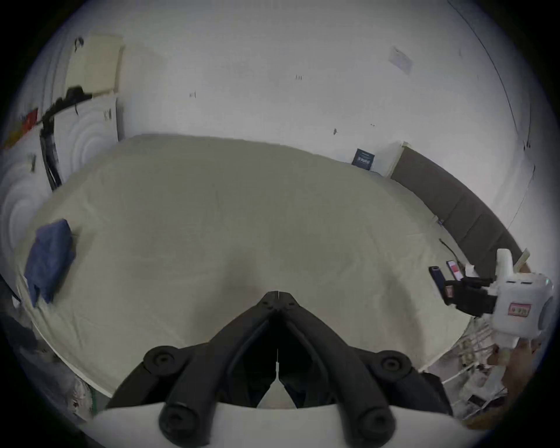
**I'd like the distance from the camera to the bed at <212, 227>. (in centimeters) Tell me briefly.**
From where the picture was taken, the bed at <212, 227> is about 32.0 centimeters away.

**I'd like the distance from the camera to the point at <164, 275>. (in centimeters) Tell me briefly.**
From where the picture was taken, the point at <164, 275> is about 21.7 centimeters away.

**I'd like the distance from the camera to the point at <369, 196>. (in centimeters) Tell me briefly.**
From where the picture was taken, the point at <369, 196> is about 64.6 centimeters away.

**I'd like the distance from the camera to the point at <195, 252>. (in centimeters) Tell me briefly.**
From where the picture was taken, the point at <195, 252> is about 26.7 centimeters away.

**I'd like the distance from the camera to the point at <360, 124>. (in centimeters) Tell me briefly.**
From where the picture was taken, the point at <360, 124> is about 94.7 centimeters away.

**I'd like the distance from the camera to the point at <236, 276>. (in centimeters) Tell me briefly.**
From where the picture was taken, the point at <236, 276> is about 25.6 centimeters away.

